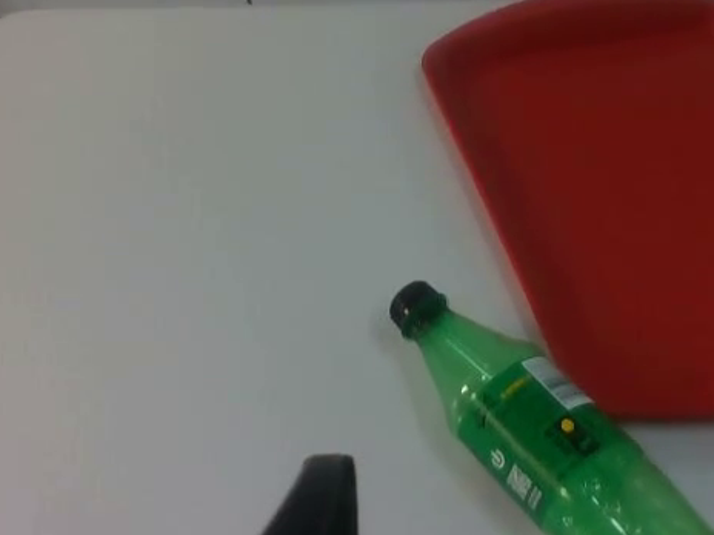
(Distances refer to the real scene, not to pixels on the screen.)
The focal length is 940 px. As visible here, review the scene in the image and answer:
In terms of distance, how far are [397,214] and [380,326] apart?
0.092 metres

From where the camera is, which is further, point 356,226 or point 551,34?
point 551,34

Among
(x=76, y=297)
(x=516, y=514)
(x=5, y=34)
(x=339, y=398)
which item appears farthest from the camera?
(x=5, y=34)

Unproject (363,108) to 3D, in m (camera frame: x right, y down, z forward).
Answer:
(0.005, -0.114, 0.675)

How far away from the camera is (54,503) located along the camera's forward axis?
0.471 metres

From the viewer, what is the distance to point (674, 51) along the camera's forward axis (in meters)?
0.710

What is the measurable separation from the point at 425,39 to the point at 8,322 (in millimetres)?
375

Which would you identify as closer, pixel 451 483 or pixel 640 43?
pixel 451 483

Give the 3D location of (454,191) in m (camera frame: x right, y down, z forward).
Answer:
(0.064, -0.050, 0.614)

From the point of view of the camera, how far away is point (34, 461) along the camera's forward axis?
487 millimetres

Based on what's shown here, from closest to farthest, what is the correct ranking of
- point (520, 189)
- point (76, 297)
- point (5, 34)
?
point (76, 297) → point (520, 189) → point (5, 34)

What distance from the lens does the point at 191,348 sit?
53.3 centimetres

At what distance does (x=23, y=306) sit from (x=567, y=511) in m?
0.330

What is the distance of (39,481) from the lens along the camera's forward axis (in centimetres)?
47.9

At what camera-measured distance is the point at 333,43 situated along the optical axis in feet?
2.397

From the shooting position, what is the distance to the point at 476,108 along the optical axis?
670 millimetres

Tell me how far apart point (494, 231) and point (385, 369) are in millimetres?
126

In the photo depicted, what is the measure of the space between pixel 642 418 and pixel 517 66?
31.6 cm

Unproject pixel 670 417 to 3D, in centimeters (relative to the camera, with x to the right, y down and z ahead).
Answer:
(15.9, 7.6, 47.7)

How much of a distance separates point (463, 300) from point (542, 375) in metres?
0.114

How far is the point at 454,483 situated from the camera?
0.471m

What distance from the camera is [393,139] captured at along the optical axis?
0.651 m

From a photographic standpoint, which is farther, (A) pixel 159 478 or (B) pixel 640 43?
(B) pixel 640 43
